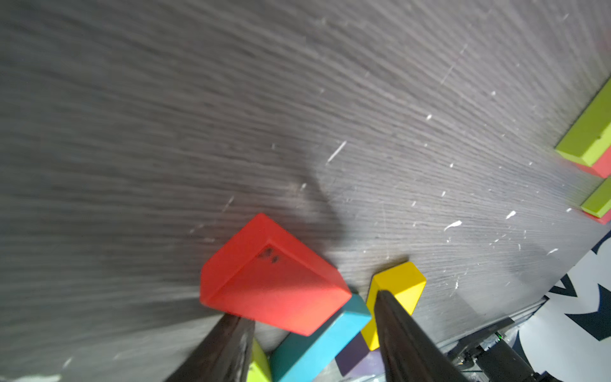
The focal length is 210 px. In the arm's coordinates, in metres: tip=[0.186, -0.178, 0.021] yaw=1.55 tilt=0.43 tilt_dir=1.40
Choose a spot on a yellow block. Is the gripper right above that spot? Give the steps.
Yellow block: at (402, 280)
Going straight down, the gripper lands at: (311, 304)
Offset right in the picture: about 0.058 m
Offset up in the picture: about -0.017 m (measured in the arm's xy plane; from this camera angle, the point appears above the landing spot)
Picture right, in the arm's axes = (cos(yaw), sin(yaw)) = (cos(1.55), sin(1.55)) = (0.021, 1.000)
Picture up, in the arm's axes = (-sin(yaw), cos(yaw)) = (-1.000, 0.021)
Move = offset right * picture right + offset up * picture up = 0.058 * (0.021, 1.000) + (-0.017) * (-1.000, 0.021) = (0.018, 0.058) m
New position = tip + move = (0.186, -0.178) + (0.018, 0.058) = (0.204, -0.120) m
Length of the move = sqrt(0.018^2 + 0.058^2) = 0.061 m
Lined up (within 0.02 m)? 0.061 >= 0.02, so no
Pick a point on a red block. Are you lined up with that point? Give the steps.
Red block: at (268, 281)
Going straight down, the gripper lands at: (311, 304)
Offset right in the picture: about -0.018 m
Offset up in the picture: about 0.027 m
Picture right, in the arm's axes = (cos(yaw), sin(yaw)) = (cos(1.55), sin(1.55)) = (0.021, 1.000)
Picture up, in the arm's axes = (-sin(yaw), cos(yaw)) = (-1.000, 0.021)
Move = offset right * picture right + offset up * picture up = -0.018 * (0.021, 1.000) + 0.027 * (-1.000, 0.021) = (-0.027, -0.017) m
New position = tip + move = (0.186, -0.178) + (-0.027, -0.017) = (0.159, -0.195) m
Length of the move = sqrt((-0.027)^2 + (-0.017)^2) = 0.032 m
Lined up (within 0.02 m)? 0.032 >= 0.02, so no
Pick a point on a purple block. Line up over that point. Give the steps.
Purple block: at (359, 362)
Going straight down, the gripper lands at: (311, 304)
Offset right in the picture: about 0.037 m
Offset up in the picture: about -0.087 m
Picture right, in the arm's axes = (cos(yaw), sin(yaw)) = (cos(1.55), sin(1.55)) = (0.021, 1.000)
Picture up, in the arm's axes = (-sin(yaw), cos(yaw)) = (-1.000, 0.021)
Move = offset right * picture right + offset up * picture up = 0.037 * (0.021, 1.000) + (-0.087) * (-1.000, 0.021) = (0.088, 0.035) m
New position = tip + move = (0.186, -0.178) + (0.088, 0.035) = (0.274, -0.143) m
Length of the move = sqrt(0.088^2 + 0.035^2) = 0.095 m
Lined up before moving (within 0.02 m)? 0.095 >= 0.02, so no
